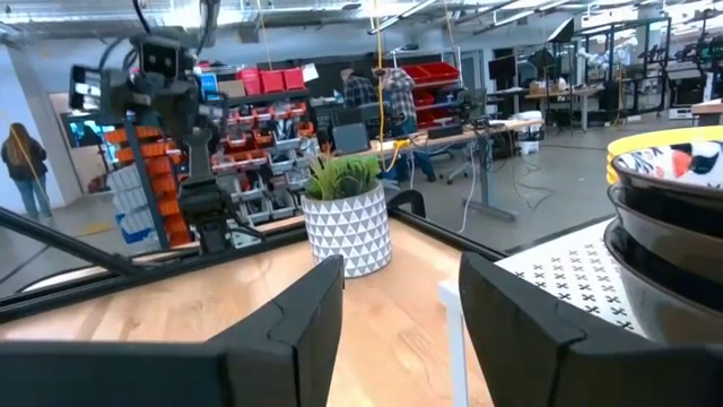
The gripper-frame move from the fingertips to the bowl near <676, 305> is 77 millimetres to the right, 6 millimetres down and 10 millimetres back.
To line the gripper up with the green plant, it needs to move 43 millimetres to the left.
